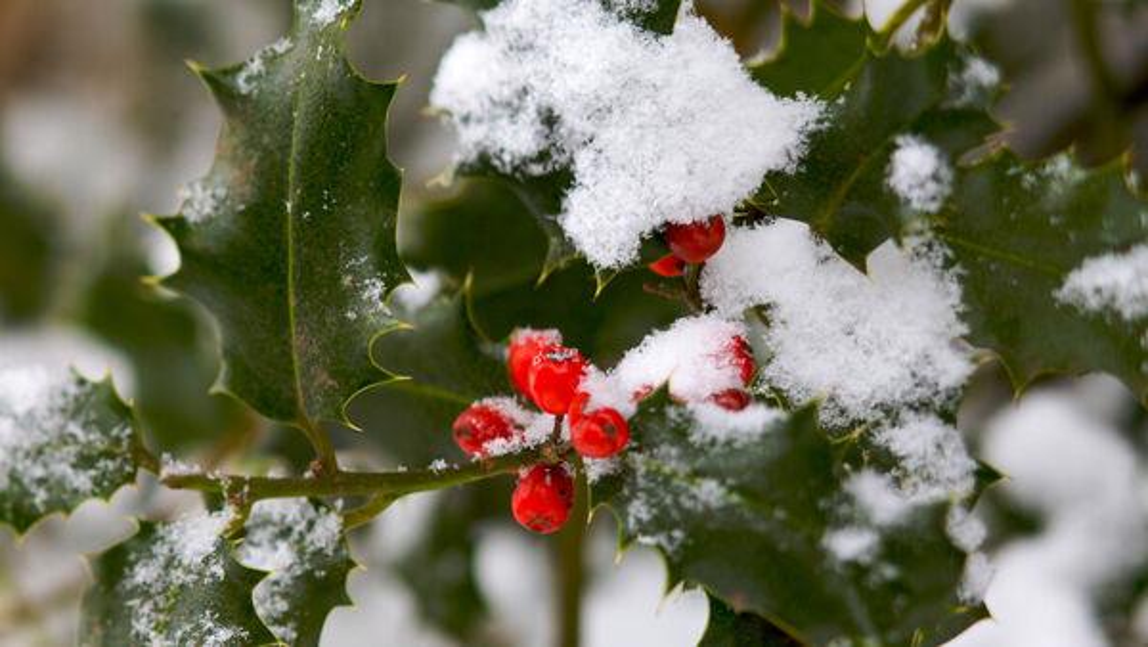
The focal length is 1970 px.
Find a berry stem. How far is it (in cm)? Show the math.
Pixel: (353, 481)
Edge pixels: (165, 485), (551, 450)
Apparent size = sqrt((551 - 165)^2 + (485 - 450)^2) = 388 px
Actual size: about 5.2 cm
Depth = focal length * actual size / apparent size = 1970 * 5.2 / 388 = 26.4 cm
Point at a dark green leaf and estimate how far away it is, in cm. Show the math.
Pixel: (871, 146)
Edge pixels: (810, 224), (955, 46)
Apparent size = sqrt((955 - 810)^2 + (224 - 46)^2) = 230 px
Actual size: about 3.0 cm
Depth = focal length * actual size / apparent size = 1970 * 3.0 / 230 = 25.7 cm
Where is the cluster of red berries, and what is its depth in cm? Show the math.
Pixel: (551, 397)
Edge pixels: (544, 332), (544, 533)
Apparent size = 533 - 332 = 201 px
Actual size: about 2.6 cm
Depth = focal length * actual size / apparent size = 1970 * 2.6 / 201 = 25.5 cm
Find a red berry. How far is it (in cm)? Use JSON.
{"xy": [544, 498], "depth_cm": 25.4}
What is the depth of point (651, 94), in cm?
25.7
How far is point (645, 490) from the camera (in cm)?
24.3
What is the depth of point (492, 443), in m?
0.26
